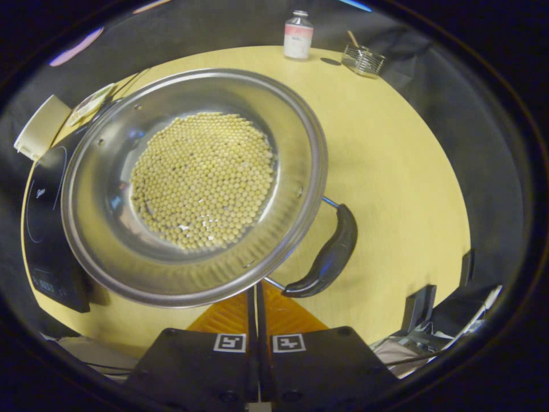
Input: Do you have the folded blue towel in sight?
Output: Nope.
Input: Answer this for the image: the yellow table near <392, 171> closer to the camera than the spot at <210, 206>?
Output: Nope.
